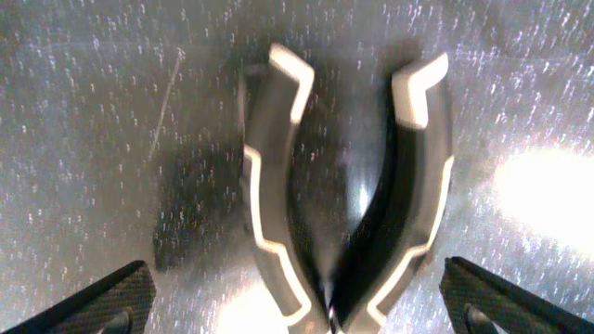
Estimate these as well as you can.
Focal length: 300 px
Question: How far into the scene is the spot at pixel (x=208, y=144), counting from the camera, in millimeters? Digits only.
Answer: 90

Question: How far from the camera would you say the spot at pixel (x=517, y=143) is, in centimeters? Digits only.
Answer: 9.5

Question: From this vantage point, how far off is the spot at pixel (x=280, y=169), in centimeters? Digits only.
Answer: 7.7

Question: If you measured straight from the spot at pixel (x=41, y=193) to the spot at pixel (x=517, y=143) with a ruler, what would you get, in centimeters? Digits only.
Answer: 14.9

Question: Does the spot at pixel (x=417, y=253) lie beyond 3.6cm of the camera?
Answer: yep

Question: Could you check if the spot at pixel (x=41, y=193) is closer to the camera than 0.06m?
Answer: nope

